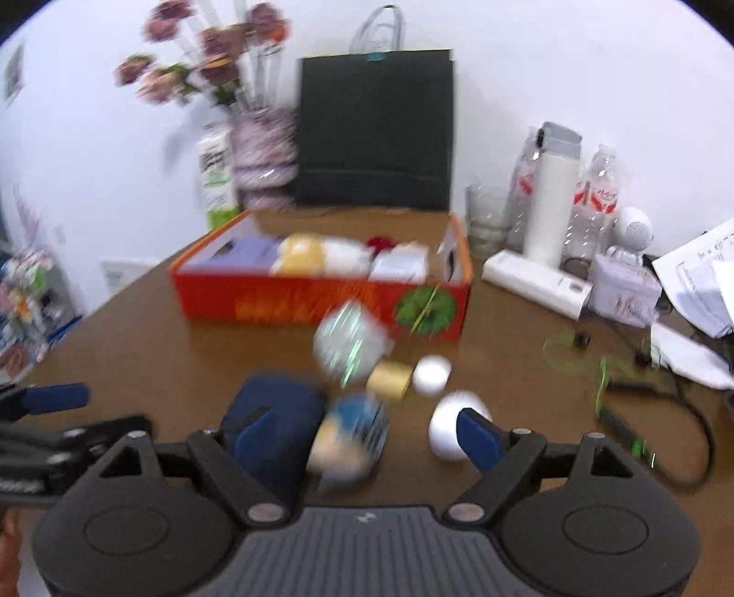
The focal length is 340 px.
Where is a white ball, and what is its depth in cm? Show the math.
Location: (431, 374)
Edge pixels: (414, 369), (447, 381)
Apparent size = sqrt((447 - 414)^2 + (381 - 369)^2) = 35 px
True size: about 3.0 cm
Distance = focal length * true size / apparent size = 340 * 3.0 / 35 = 29.1 cm
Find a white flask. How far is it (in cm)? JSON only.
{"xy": [550, 202], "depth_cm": 39.8}
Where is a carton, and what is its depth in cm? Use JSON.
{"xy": [215, 179], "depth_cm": 58.0}
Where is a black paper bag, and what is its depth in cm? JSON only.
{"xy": [374, 133], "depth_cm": 45.6}
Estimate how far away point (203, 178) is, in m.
0.58
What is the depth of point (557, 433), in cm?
24.1
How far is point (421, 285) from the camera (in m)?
0.30
